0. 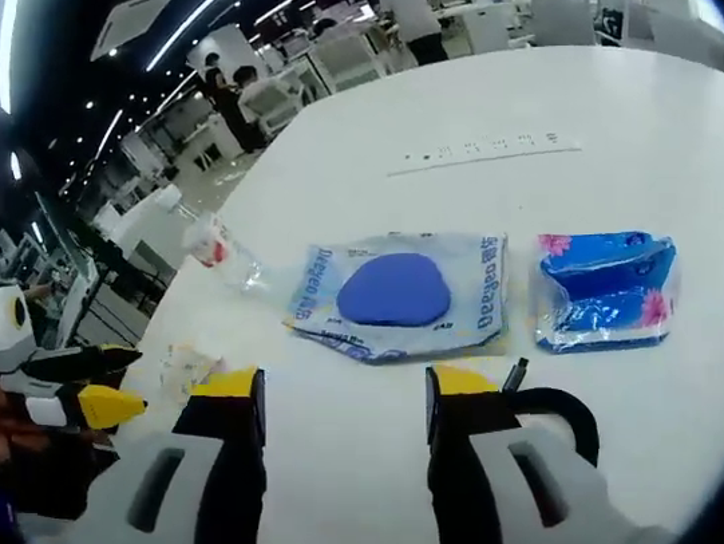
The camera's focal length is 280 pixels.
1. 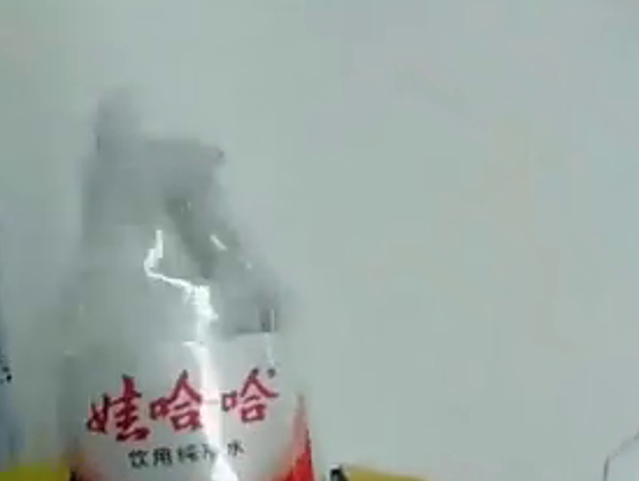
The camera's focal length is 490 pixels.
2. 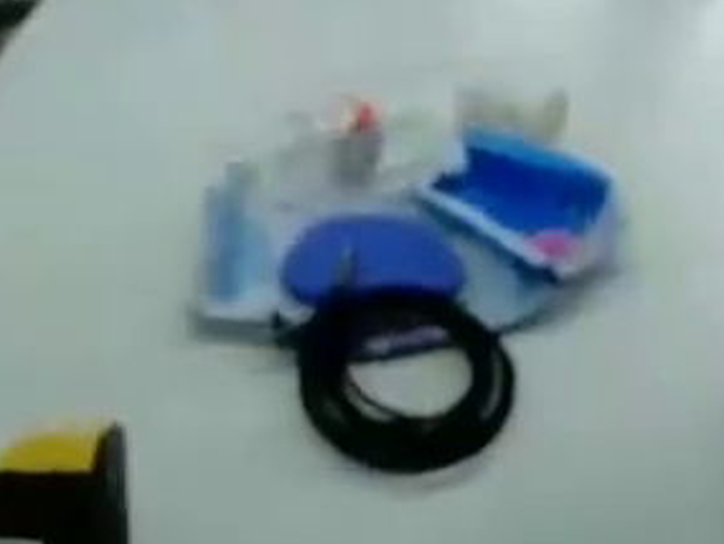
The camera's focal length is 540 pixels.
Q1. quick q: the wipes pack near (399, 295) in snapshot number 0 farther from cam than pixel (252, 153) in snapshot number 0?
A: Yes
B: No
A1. B

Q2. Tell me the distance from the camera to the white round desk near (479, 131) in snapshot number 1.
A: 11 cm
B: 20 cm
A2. B

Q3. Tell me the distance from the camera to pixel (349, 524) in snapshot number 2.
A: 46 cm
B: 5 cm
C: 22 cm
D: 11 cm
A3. C

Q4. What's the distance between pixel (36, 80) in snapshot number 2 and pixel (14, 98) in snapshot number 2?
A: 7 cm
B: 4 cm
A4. B

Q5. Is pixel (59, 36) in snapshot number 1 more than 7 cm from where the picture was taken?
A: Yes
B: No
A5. A

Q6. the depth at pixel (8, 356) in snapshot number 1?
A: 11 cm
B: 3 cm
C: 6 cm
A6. A

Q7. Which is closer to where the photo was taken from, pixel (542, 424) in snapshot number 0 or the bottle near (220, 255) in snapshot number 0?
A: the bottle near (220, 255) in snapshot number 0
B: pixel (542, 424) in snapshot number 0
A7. B

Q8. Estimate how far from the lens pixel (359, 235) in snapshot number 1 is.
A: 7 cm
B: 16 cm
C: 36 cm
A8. B

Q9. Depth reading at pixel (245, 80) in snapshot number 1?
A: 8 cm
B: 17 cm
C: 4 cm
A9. B

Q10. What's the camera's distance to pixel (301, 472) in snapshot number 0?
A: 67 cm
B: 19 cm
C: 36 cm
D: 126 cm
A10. B

